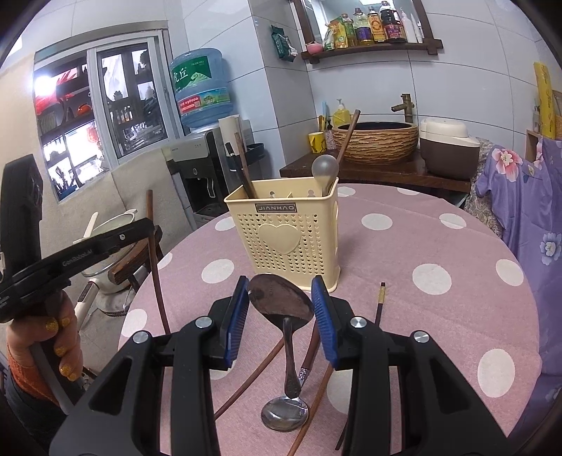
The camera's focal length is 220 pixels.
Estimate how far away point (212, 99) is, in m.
0.79
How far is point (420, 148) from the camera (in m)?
0.59
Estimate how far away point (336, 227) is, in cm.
26.9
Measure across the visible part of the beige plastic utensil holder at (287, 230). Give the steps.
Physical size ≈ 13.2 cm
Edge pixels: (240, 236), (337, 234)
Apparent size = √((337 - 240)² + (236 - 234)²) = 97 px
